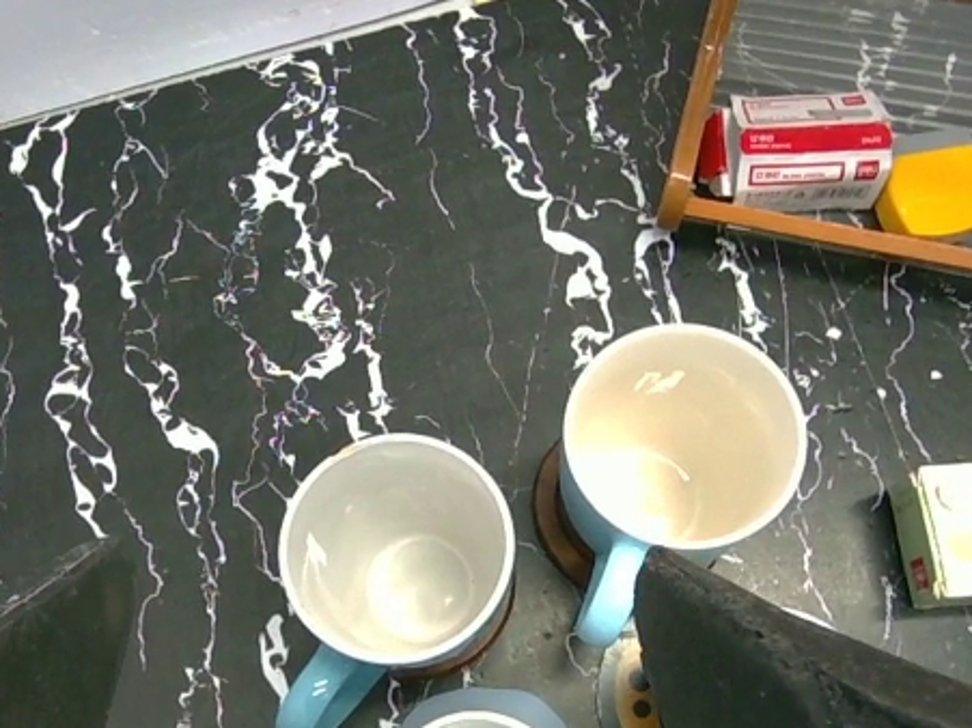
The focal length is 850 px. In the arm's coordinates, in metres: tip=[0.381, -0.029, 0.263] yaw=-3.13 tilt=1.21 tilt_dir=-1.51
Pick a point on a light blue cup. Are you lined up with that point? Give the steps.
Light blue cup: at (686, 427)
Spot straight below the gripper: (433, 648)
Error right in the picture: about 0.102 m
Error up in the picture: about 0.094 m
Picture right, in the arm's axes = (cos(yaw), sin(yaw)) = (cos(-3.13), sin(-3.13)) = (-1.000, -0.012)
Picture up, in the arm's axes = (-sin(yaw), cos(yaw)) = (0.012, -1.000)
Move = error right * picture right + error up * picture up = 0.102 * (-1.000, -0.012) + 0.094 * (0.012, -1.000) = (-0.101, -0.095) m
Goal = tip + move = (0.381, -0.029) + (-0.101, -0.095) = (0.280, -0.124) m
Distance to move = sqrt((-0.101)^2 + (-0.095)^2) = 0.139 m
Lined up (within 0.02 m)? 0.139 >= 0.02, so no
